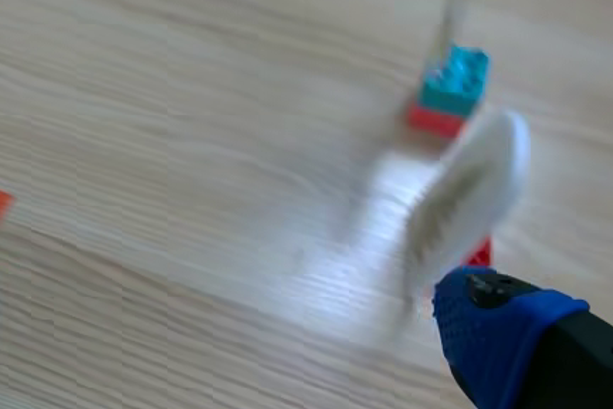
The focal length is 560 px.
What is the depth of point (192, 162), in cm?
32.7
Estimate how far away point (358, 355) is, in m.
0.295
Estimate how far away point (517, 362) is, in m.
0.089
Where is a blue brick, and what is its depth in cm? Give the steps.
Pixel: (451, 90)
Endpoints: (445, 113), (464, 49)
Apparent size = √((464 - 445)² + (113 - 49)²) = 67 px
Actual size ≈ 3.5 cm
Depth = focal length × actual size / apparent size = 560 × 3.5 / 67 = 29.3 cm
